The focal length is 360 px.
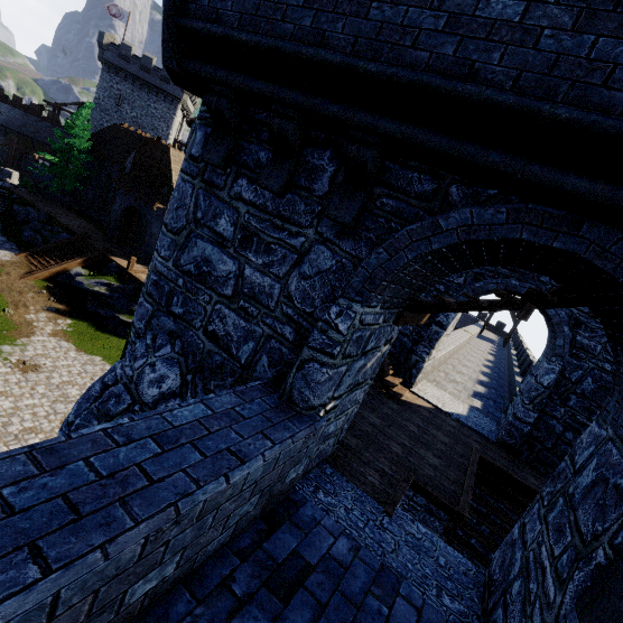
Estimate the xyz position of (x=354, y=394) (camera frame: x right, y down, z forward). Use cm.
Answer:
(66, 128, 537)

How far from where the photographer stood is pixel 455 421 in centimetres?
1039

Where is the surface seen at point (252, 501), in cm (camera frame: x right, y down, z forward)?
(-55, 179, 331)

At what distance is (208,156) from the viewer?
4656mm

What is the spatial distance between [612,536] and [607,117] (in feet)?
10.6

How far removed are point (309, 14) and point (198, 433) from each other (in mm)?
4071

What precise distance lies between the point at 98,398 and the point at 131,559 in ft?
12.3

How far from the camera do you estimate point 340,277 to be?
13.1ft

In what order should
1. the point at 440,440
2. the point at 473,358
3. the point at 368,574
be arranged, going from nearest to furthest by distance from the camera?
the point at 368,574
the point at 440,440
the point at 473,358

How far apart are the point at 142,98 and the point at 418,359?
184ft

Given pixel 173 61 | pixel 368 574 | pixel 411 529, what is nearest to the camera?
pixel 368 574

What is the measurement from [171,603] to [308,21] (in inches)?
206

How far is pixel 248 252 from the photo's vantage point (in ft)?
15.1

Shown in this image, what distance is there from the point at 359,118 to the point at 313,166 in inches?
33.5

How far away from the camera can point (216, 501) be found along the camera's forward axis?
2637 mm

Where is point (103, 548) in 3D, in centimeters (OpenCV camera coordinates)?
(-110, 126, 187)

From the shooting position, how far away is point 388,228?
12.2ft

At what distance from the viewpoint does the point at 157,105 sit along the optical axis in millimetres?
51231

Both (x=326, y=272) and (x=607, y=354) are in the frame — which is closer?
(x=326, y=272)

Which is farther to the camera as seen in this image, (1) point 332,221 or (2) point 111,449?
(1) point 332,221

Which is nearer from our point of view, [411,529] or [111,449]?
[111,449]

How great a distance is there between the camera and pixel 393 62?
3.22 m

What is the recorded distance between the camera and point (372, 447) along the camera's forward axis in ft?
23.0
